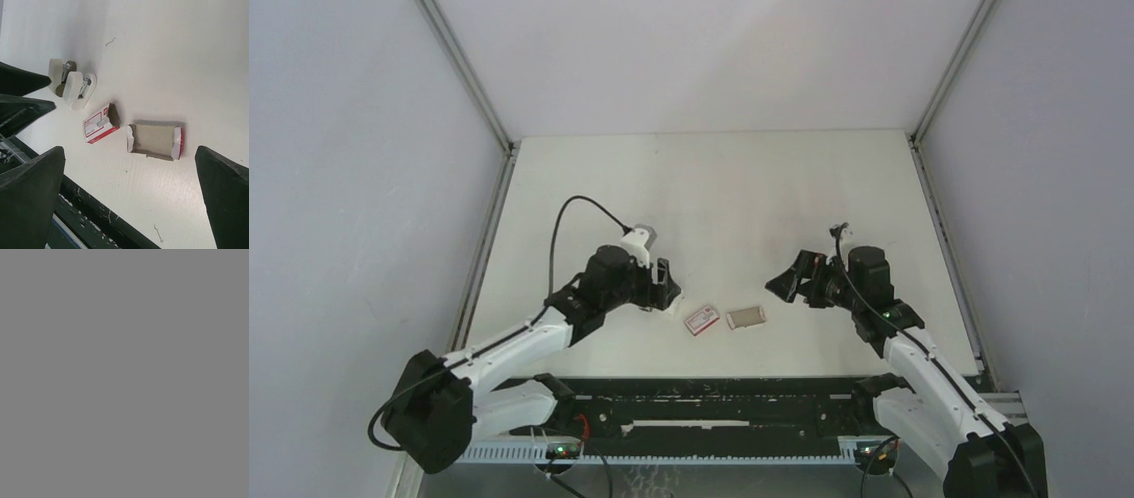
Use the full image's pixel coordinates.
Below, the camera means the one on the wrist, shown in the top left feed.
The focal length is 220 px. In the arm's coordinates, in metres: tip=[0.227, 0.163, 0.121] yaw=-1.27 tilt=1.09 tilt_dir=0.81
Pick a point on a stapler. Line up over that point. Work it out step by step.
Stapler: at (72, 85)
Spot straight below the gripper: (205, 140)
Gap right in the image ≈ -0.208 m
Gap up in the image ≈ 0.079 m
Image right, in the arm's axes = (cos(yaw), sin(yaw)) = (cos(-1.27), sin(-1.27)) = (0.296, -0.955)
Image up, in the arm's axes = (-sin(yaw), cos(yaw)) = (0.955, 0.296)
Move = gap right * image right + gap up * image up = -0.208 * (0.296, -0.955) + 0.079 * (0.955, 0.296) = (0.014, 0.222) m
New position = tip + move = (0.227, 0.163) + (0.014, 0.222) = (0.241, 0.385) m
Distance to move = sqrt(0.014^2 + 0.222^2) = 0.222 m
Lined up before moving (within 0.02 m)? 0.222 >= 0.02, so no
